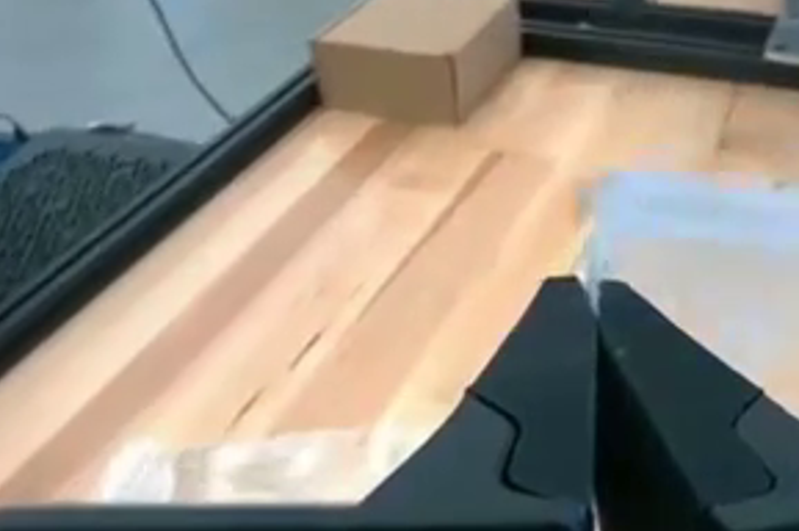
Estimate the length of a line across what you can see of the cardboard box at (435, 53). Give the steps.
Actual size ≈ 14.2 cm
Opposite edges: (313, 53), (518, 53)
Size in the image = 518 − 313 = 205 px
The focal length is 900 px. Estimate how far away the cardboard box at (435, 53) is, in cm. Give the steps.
Depth = focal length × actual size / size in the image = 900 × 14.2 / 205 = 62.3 cm
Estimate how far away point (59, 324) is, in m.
0.45
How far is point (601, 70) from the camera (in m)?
0.64
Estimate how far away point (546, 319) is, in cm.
9.1
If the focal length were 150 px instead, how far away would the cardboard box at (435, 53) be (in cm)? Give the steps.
Depth = focal length × actual size / size in the image = 150 × 14.2 / 205 = 10.4 cm
